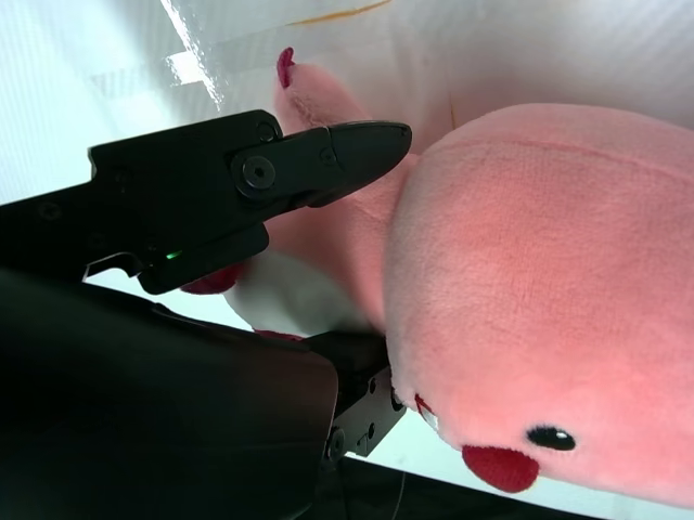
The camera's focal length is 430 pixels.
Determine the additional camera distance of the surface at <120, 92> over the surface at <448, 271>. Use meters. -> 0.097
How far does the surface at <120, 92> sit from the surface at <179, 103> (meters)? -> 0.032
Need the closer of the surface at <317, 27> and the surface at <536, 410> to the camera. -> surface at <536, 410>
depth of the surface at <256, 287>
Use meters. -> 0.129
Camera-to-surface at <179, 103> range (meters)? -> 0.189
